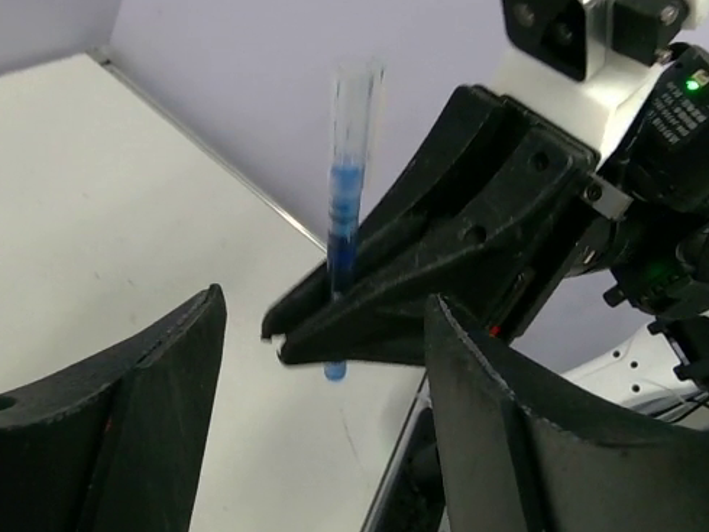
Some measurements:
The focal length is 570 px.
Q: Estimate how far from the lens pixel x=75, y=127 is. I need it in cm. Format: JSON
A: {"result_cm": 73.8}
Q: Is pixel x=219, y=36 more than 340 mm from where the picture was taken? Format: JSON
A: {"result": true}
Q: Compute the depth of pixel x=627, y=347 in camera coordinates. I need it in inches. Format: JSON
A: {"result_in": 21.4}
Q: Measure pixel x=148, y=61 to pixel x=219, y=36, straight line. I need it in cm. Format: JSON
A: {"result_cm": 14.5}
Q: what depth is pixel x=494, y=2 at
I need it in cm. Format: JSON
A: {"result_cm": 66.5}
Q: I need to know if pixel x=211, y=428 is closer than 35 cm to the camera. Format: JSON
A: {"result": false}
